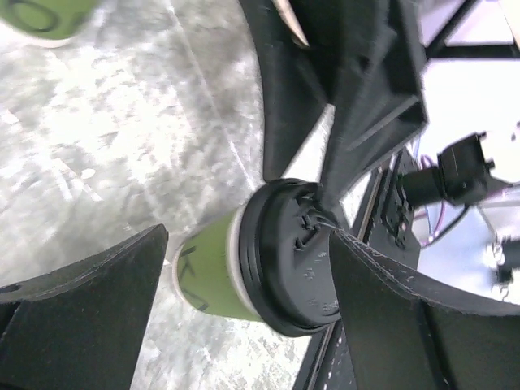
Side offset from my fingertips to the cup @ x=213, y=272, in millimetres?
Left by 21 millimetres.
